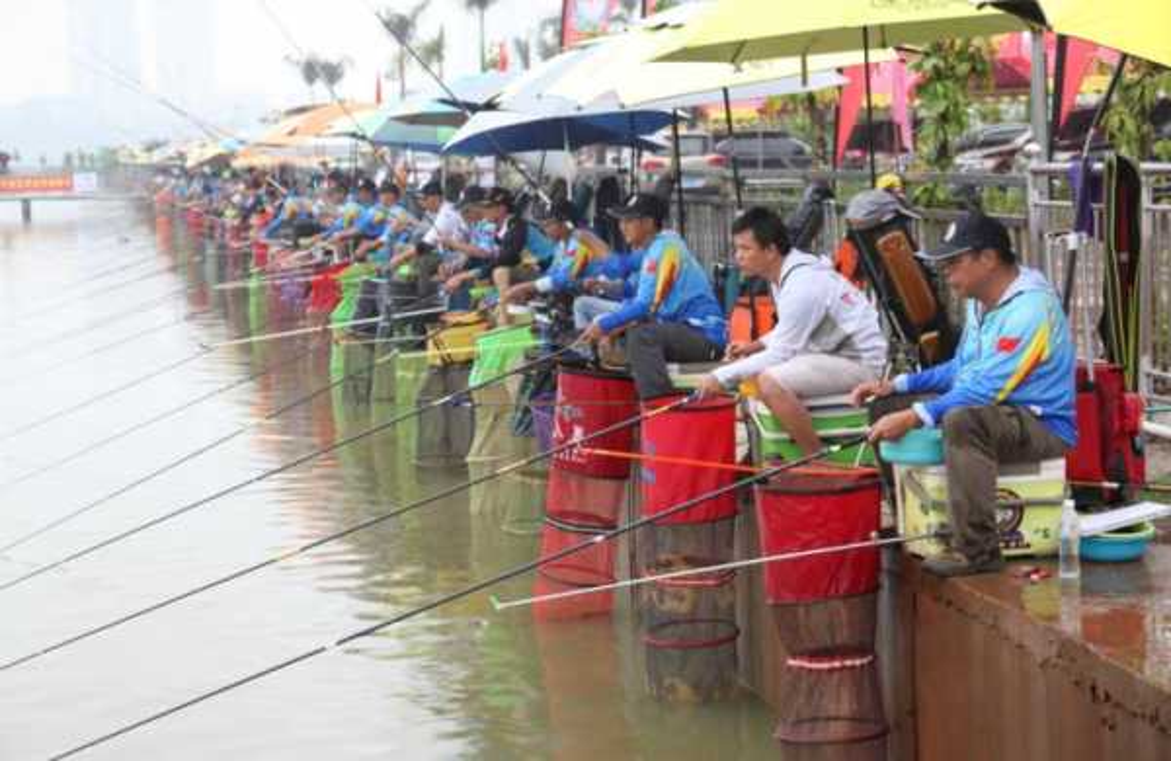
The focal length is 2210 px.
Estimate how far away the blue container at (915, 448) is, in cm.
723.0
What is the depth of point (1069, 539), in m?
7.031
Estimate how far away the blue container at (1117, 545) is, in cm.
731.6
